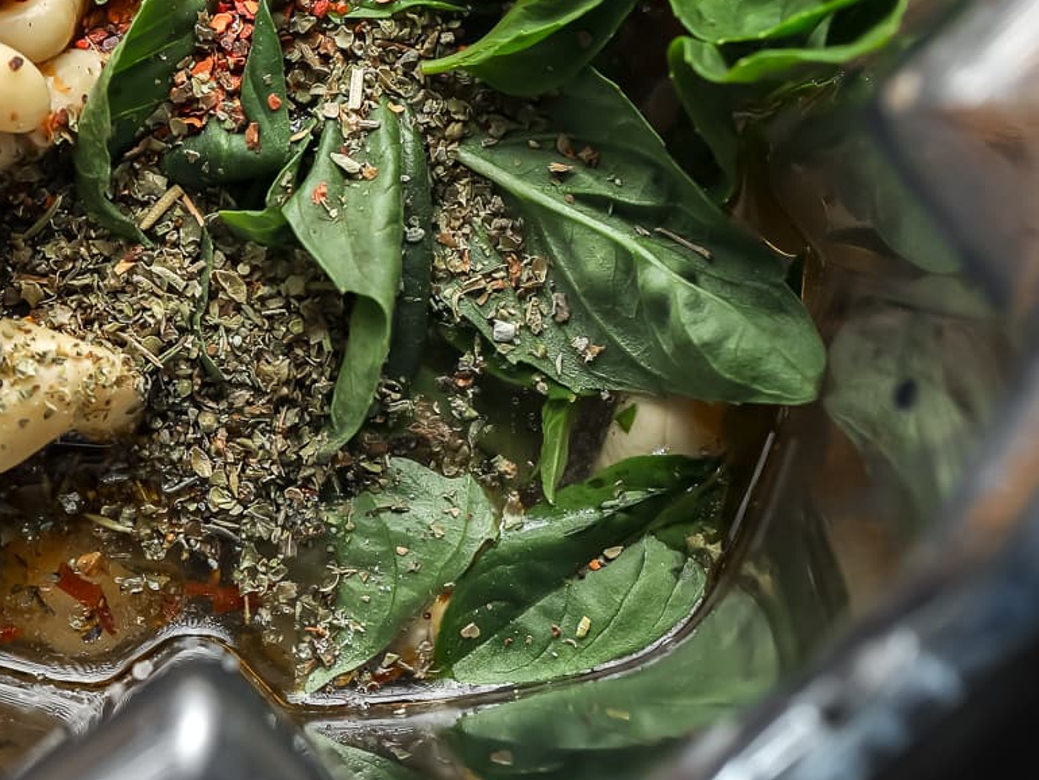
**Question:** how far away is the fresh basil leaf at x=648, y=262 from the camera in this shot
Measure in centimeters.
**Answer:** 36.7cm

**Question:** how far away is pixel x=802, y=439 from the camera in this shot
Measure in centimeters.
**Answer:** 37.5cm

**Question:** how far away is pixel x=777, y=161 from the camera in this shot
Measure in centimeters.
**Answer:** 38.1cm

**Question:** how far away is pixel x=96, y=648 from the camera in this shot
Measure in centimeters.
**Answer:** 38.3cm

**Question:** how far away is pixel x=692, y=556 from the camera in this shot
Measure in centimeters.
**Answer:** 37.9cm

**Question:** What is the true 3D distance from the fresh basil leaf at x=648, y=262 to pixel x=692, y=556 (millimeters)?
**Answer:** 36mm

